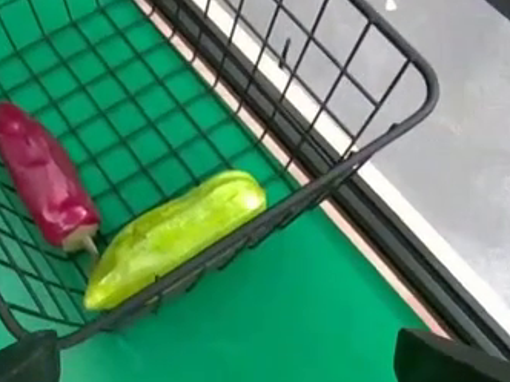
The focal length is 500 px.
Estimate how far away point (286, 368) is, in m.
0.317
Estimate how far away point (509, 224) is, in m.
1.221
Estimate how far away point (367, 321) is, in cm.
32.8
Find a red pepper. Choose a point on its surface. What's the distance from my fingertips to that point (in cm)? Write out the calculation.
Where the fingertips would meet: at (237, 350), depth ≈ 10.9 cm
Red pepper: at (51, 192), depth ≈ 31.6 cm
Forward = object depth - fingertip depth = 31.6 - 10.9 = 20.7 cm
Right of the fingertips ≈ -9.8 cm
Down from the fingertips ≈ -6.5 cm
Distance = √(forward² + right² + down²) = √(20.7² + (-9.8)² + (-6.5)²) = 23.8 cm
